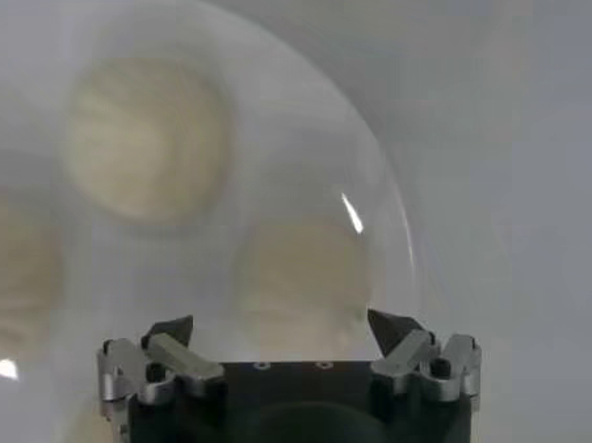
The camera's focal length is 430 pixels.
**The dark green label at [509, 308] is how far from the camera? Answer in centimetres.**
This image doesn't seem to have a dark green label in it.

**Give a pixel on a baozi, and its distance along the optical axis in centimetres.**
[299, 282], 26.0 cm

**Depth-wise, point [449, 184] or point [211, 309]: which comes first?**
That would be point [211, 309].

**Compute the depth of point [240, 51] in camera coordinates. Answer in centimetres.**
Point [240, 51] sits about 23.1 cm away.

